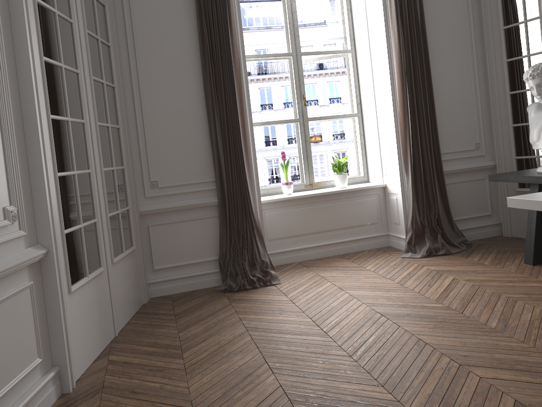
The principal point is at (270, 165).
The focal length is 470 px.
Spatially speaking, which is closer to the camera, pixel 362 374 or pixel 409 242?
pixel 362 374

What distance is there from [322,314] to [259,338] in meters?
0.53

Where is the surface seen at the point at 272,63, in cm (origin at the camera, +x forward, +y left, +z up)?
(812, -3, 176)

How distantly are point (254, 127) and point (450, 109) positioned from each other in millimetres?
3787

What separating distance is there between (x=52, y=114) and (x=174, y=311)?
5.96 ft

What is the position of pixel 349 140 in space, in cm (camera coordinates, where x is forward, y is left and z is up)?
(829, -139, 44)

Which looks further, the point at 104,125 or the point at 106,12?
the point at 106,12

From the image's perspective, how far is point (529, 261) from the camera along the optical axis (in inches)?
154

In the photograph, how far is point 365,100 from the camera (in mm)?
5308

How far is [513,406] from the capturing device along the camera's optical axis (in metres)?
1.97

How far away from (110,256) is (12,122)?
1342 mm

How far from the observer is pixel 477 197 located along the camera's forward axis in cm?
503

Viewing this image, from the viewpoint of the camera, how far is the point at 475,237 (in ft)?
16.4

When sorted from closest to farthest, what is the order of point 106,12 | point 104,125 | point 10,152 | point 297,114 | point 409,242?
point 10,152 < point 104,125 < point 106,12 < point 409,242 < point 297,114

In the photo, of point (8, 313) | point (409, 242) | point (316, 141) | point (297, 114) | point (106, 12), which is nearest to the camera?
point (8, 313)

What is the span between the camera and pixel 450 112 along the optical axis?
4961mm

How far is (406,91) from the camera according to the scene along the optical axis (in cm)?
466

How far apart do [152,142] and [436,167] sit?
2.84 meters

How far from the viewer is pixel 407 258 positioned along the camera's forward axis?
454cm

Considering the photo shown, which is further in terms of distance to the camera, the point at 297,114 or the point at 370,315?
the point at 297,114

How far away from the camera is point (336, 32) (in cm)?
823

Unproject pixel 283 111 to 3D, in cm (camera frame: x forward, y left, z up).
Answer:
(816, -23, 94)

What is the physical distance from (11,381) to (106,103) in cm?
206
